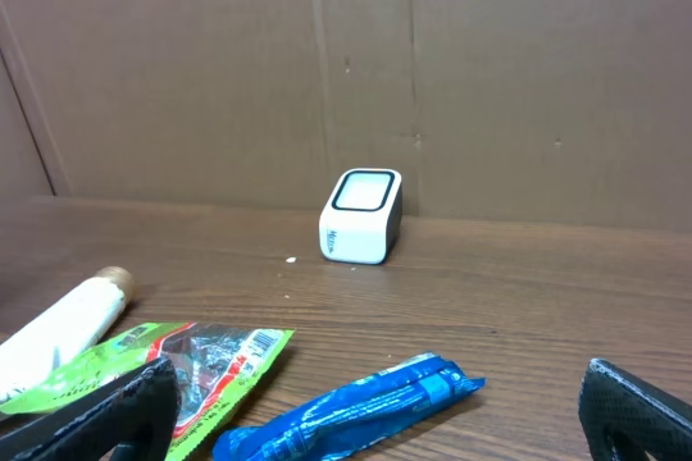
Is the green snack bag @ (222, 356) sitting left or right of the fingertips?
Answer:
left
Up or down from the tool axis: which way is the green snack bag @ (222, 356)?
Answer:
down
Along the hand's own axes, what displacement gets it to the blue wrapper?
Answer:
0.006 m to the left, 0.152 m down and 0.128 m forward
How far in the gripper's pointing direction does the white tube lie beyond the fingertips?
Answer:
~0.242 m
